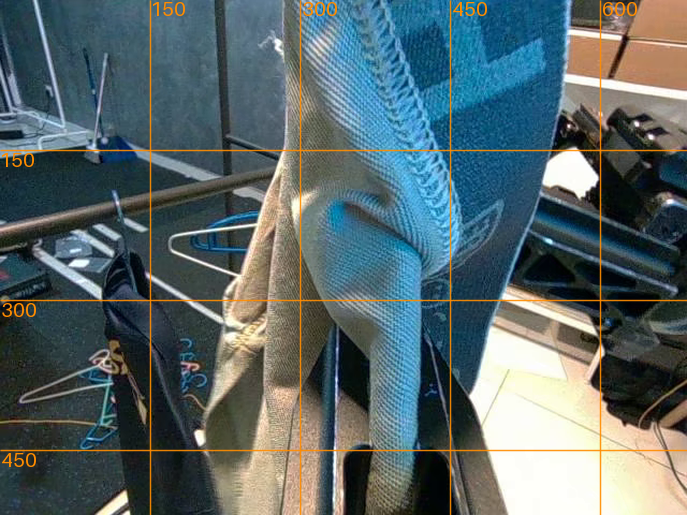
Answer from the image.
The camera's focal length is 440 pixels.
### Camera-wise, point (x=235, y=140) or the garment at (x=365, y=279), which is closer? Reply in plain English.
the garment at (x=365, y=279)

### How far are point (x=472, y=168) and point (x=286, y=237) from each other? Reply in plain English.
Estimated: 4.0 cm.

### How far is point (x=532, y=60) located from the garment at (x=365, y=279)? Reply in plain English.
Around 4.9 cm.

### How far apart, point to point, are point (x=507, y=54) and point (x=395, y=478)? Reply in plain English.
Best guess: 7.2 cm.

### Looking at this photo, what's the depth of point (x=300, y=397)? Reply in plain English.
6.9 cm from the camera.

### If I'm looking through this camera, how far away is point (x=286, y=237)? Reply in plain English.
The camera is 9.1 cm from point (x=286, y=237).

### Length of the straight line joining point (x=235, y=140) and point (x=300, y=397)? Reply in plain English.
It comes to 85.1 cm.

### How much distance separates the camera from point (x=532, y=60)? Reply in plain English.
About 7.5 cm from the camera.

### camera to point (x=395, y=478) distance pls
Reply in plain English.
Depth: 6.2 cm.

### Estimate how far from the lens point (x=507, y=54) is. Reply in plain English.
Looks like 7.3 cm.

